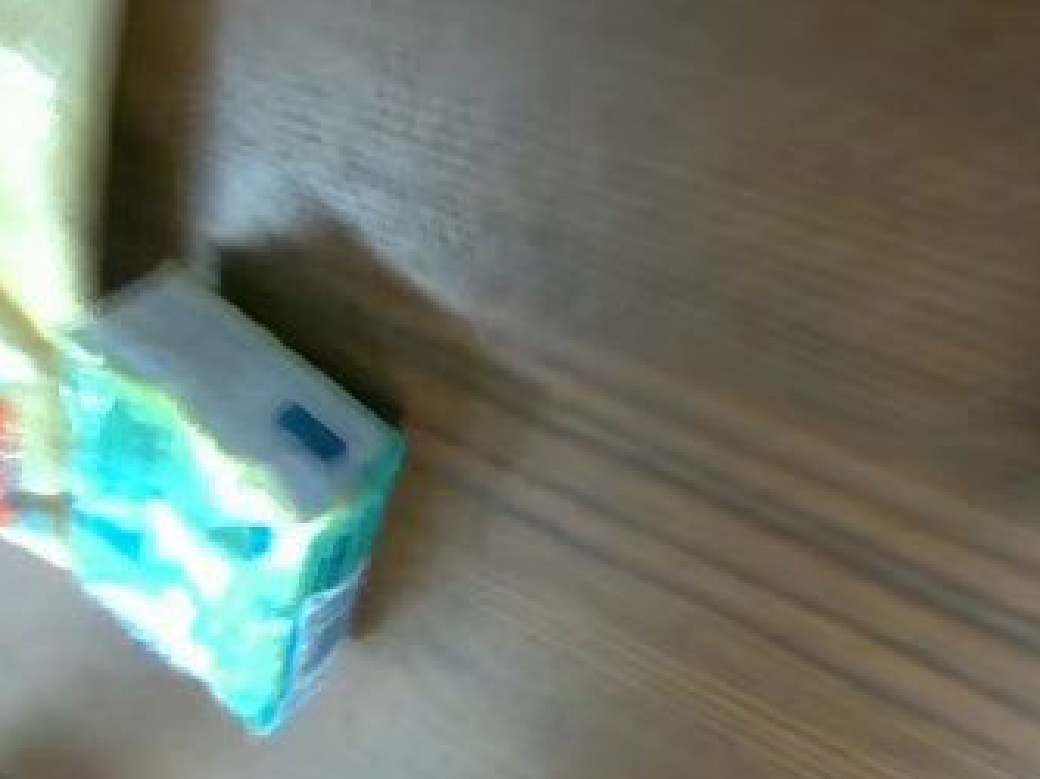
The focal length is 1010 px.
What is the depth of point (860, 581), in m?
0.13
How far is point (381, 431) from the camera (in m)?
0.16
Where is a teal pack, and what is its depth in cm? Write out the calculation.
Pixel: (235, 462)
Edges: (62, 382), (353, 601)
Span in the image = √((353 − 62)² + (601 − 382)²) = 364 px
Real span ≈ 5.9 cm
Distance from the camera = focal length × real span ÷ span in the image = 1010 × 5.9 ÷ 364 = 16.4 cm
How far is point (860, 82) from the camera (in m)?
0.10
